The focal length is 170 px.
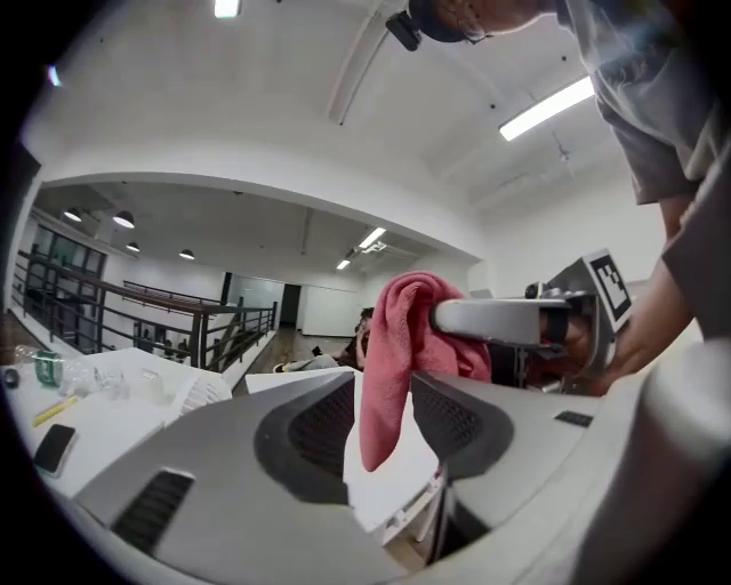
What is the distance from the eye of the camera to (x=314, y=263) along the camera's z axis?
19.660 ft

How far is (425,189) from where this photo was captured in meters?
2.153

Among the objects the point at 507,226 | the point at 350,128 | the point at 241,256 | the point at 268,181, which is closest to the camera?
the point at 268,181

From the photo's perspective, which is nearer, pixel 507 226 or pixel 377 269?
pixel 507 226

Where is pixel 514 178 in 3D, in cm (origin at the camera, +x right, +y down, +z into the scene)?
(207.4, -164.3, 199.7)

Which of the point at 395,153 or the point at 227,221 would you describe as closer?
the point at 395,153

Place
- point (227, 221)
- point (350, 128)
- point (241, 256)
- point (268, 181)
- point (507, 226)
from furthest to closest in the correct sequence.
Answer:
point (241, 256)
point (227, 221)
point (507, 226)
point (350, 128)
point (268, 181)

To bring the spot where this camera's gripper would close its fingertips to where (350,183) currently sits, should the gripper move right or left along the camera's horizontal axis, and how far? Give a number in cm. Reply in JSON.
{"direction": "left", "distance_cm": 33.8}

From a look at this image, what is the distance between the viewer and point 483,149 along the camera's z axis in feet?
5.576

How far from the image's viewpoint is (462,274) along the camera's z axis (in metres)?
3.139

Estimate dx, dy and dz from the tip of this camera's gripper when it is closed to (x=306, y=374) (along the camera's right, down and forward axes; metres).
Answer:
(-0.381, 0.399, 0.648)

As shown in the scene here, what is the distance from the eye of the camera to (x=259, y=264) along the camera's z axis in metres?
5.213

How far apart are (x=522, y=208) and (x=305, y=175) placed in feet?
10.098

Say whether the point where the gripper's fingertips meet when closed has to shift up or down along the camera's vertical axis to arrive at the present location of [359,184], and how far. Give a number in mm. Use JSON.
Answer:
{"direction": "up", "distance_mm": 1137}

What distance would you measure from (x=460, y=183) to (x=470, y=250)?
117.0 cm

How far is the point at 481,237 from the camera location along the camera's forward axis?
2.623m

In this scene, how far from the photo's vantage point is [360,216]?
5.749 ft

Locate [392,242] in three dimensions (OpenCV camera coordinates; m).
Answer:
(0.310, -1.141, 4.618)

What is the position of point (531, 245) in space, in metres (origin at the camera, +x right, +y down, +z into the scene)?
(2.225, -0.578, 2.011)

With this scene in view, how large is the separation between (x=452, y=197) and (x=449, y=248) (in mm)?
887

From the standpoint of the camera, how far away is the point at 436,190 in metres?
2.264

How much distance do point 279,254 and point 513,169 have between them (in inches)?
265.58

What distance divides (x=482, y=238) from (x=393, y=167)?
1.868 m

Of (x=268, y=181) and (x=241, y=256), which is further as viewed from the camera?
(x=241, y=256)

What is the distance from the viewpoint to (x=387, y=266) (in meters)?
5.562

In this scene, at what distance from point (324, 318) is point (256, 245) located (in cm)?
343.9

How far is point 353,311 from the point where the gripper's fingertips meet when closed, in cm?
617.3
